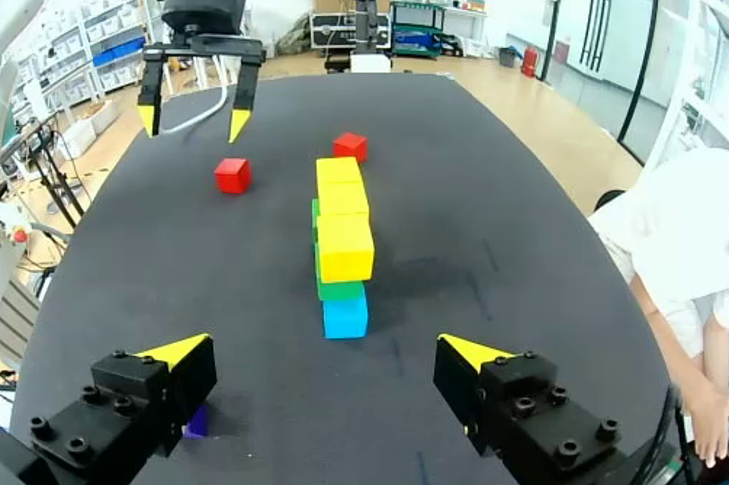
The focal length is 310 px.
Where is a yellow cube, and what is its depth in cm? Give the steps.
Position in the image: (344, 235)
Endpoints: (344, 215), (348, 280)
Size in pixels = sqrt((348 - 344)^2 + (280 - 215)^2) = 65 px
True size ≈ 3.9 cm
Depth = focal length * true size / size in pixels = 310 * 3.9 / 65 = 18.6 cm
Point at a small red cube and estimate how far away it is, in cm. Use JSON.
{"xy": [234, 170], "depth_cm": 32.4}
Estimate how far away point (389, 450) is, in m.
0.16
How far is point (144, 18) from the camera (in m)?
2.64
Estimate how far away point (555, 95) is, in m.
2.77
